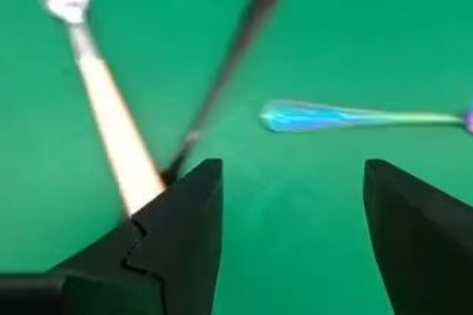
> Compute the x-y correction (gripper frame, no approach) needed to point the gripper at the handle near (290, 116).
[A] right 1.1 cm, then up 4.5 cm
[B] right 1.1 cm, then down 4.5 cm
[B] right 1.1 cm, then down 4.5 cm
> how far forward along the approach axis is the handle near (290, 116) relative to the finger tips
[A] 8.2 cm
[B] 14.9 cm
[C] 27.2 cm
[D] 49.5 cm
[B] 14.9 cm
